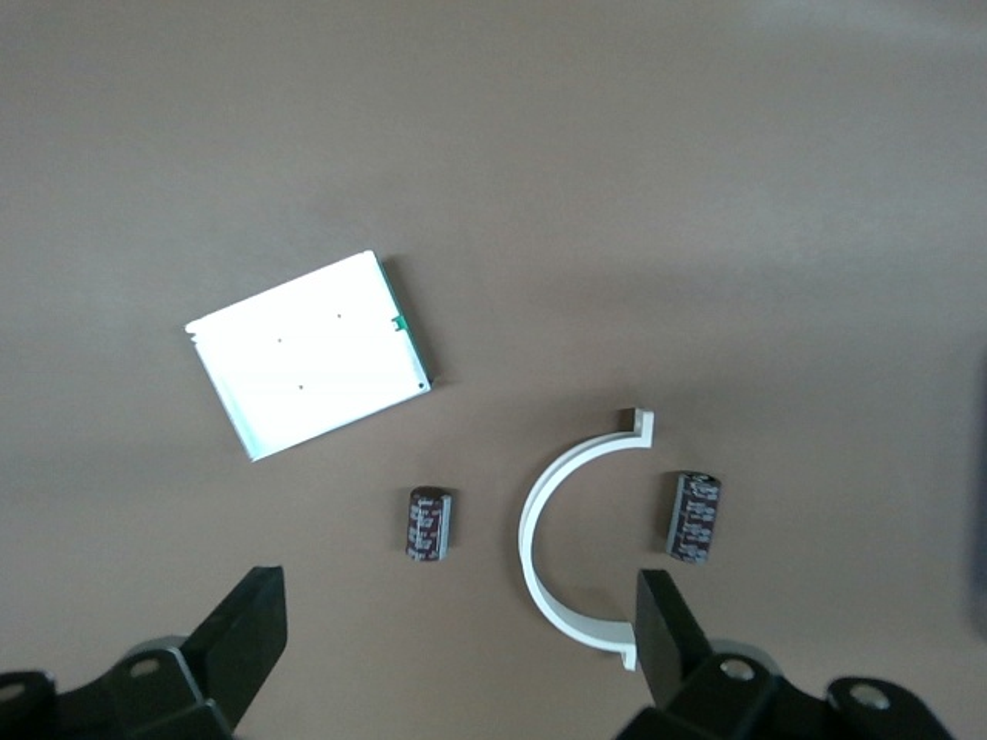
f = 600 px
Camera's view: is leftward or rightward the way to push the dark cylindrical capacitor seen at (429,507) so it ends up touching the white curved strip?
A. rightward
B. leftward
A
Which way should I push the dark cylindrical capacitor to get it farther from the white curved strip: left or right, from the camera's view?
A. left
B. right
A
